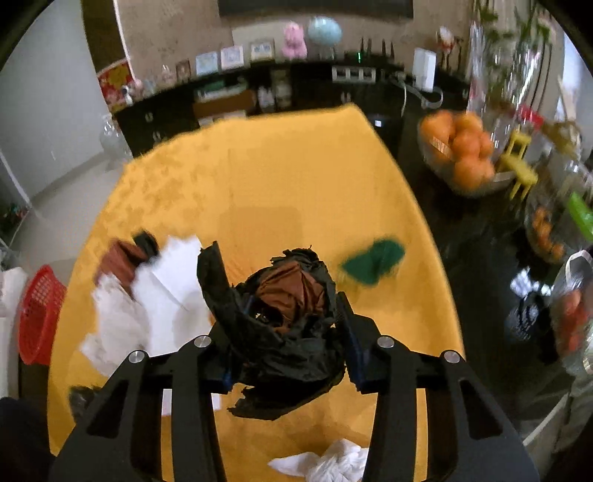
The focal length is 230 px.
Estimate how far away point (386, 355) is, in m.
0.07
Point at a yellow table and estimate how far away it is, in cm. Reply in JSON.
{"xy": [278, 178], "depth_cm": 29.9}
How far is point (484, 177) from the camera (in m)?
0.21
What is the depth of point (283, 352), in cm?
8.1
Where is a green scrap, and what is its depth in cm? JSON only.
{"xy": [373, 265], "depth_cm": 17.6}
